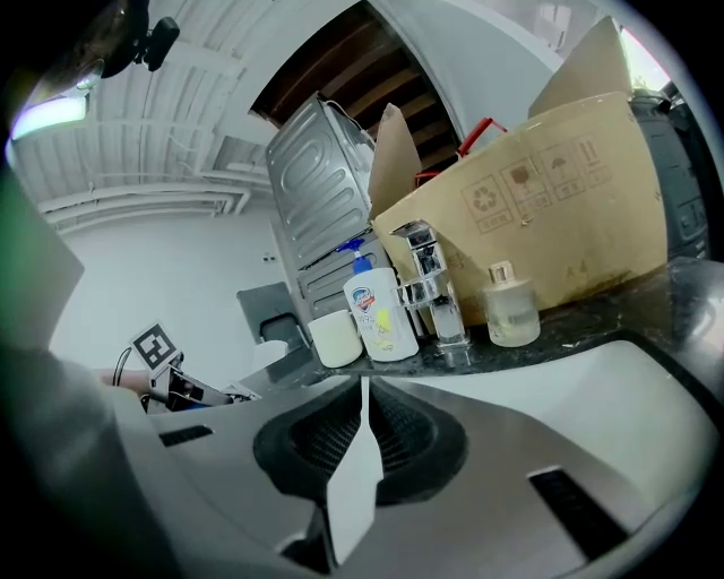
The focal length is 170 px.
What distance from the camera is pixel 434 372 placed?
8.10 inches

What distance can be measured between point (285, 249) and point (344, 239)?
229.9cm

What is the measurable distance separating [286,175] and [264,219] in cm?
203.3

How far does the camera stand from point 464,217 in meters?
0.22

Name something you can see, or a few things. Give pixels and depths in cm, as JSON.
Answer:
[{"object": "faucet", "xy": [425, 283], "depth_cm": 14.6}]

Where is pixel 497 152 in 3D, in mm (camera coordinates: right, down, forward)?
(180, -186, 158)

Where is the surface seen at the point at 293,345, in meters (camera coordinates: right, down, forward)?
(-0.910, 0.726, 2.070)

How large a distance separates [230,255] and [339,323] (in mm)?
2358

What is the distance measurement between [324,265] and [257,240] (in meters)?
2.11

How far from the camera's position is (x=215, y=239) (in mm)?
1743

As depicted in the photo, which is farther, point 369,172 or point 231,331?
point 231,331

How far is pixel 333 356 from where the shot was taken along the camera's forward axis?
0.30 meters

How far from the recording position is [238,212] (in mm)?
1980

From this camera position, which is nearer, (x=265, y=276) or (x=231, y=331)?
(x=231, y=331)

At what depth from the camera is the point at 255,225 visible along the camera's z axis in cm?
223.6

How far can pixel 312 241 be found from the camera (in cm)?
76.7

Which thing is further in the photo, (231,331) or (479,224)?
(231,331)

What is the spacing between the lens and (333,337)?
0.985 ft
